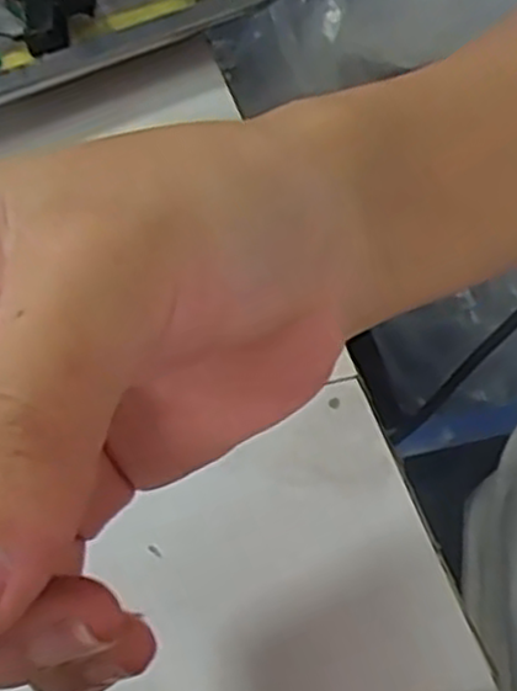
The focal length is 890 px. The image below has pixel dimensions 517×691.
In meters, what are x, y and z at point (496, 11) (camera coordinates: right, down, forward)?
(0.183, -0.255, 0.678)

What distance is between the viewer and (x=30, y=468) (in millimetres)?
110

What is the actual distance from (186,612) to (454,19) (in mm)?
560

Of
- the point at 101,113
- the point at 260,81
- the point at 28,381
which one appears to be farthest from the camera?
the point at 260,81

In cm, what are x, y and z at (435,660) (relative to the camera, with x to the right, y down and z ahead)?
(4.2, 7.5, 20.5)

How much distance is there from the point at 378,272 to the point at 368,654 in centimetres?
9.1

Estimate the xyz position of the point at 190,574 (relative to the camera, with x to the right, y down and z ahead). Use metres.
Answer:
(-0.016, 0.054, 0.209)

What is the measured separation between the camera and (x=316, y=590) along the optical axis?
211mm

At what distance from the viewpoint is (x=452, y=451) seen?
45.5 cm

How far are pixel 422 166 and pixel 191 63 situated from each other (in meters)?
0.17

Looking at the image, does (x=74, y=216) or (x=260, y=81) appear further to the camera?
(x=260, y=81)

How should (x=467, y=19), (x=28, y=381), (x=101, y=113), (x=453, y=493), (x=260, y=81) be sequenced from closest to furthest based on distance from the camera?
(x=28, y=381) → (x=101, y=113) → (x=453, y=493) → (x=260, y=81) → (x=467, y=19)

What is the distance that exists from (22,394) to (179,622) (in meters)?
0.11

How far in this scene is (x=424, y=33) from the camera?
62.9cm

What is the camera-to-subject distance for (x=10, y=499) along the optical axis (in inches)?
4.31

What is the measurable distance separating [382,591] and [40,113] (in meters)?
0.20

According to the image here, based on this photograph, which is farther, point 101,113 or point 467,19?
point 467,19

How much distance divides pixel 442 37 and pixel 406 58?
4.6cm

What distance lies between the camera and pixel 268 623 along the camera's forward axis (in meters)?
0.21

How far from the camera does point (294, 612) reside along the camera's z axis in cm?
20.8

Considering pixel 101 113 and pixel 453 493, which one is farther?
pixel 453 493

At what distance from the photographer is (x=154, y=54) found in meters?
0.33

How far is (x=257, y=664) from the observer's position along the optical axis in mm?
201
